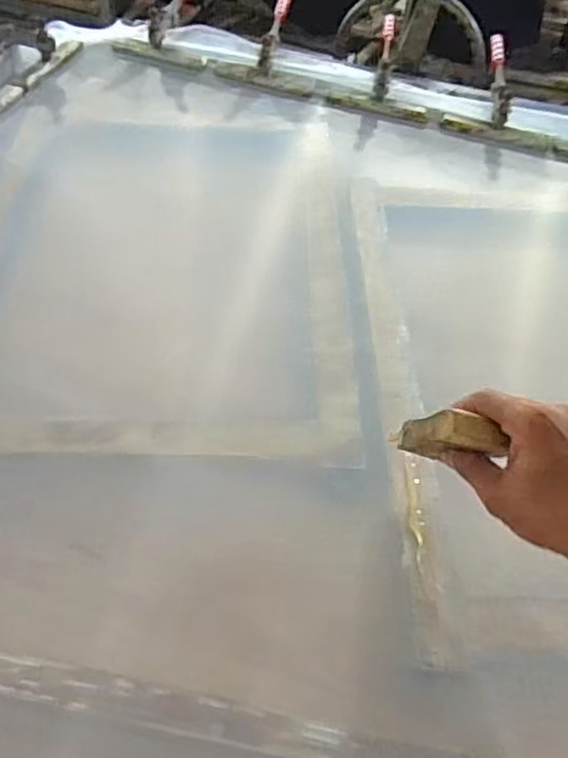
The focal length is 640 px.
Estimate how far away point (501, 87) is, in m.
0.909
